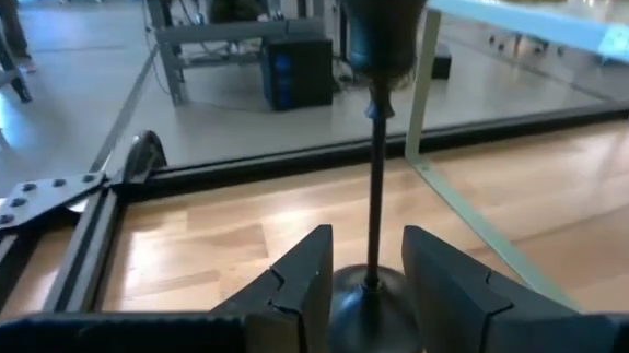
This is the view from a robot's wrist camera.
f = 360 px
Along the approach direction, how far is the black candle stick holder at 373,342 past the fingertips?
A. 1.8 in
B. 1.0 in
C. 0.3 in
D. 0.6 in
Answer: A.
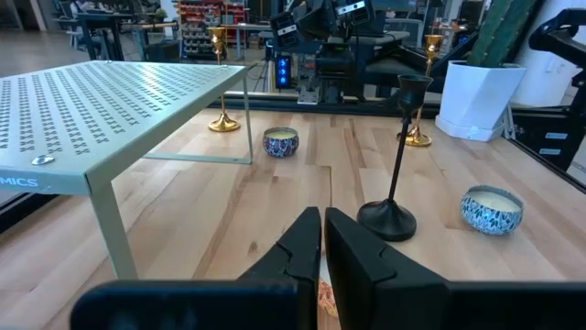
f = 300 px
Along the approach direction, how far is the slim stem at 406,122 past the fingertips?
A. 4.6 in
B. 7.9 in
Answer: B.
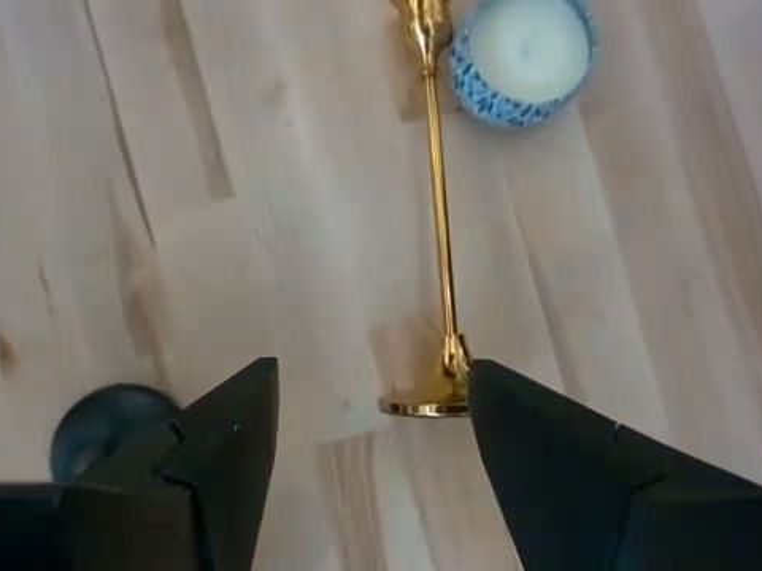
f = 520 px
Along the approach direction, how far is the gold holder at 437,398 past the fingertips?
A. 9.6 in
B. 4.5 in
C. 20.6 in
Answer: B.
